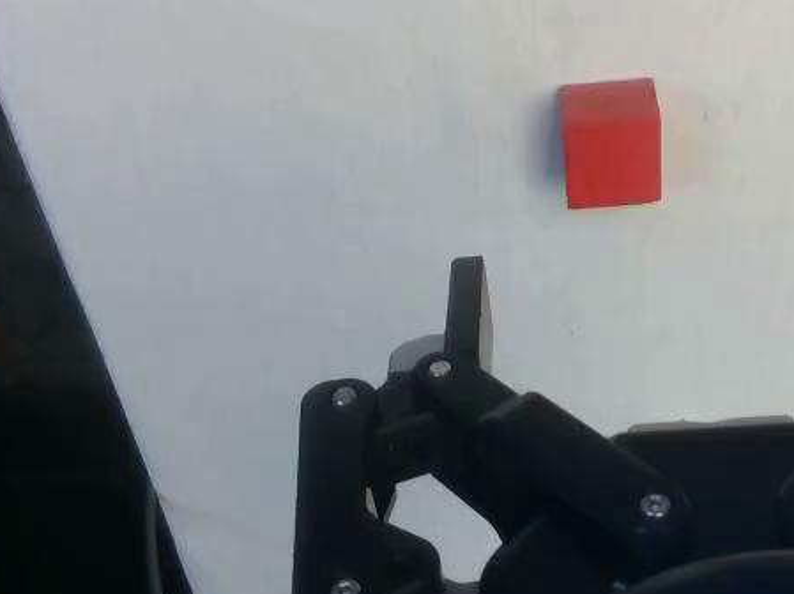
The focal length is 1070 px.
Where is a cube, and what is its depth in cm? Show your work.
Position in the image: (610, 142)
Edges: (608, 84), (616, 204)
Size in the image = √((616 − 608)² + (204 − 84)²) = 120 px
Real size ≈ 6.3 cm
Distance = focal length × real size / size in the image = 1070 × 6.3 / 120 = 56.2 cm
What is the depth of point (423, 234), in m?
0.635
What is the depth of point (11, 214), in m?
1.388
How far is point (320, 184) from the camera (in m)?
0.616
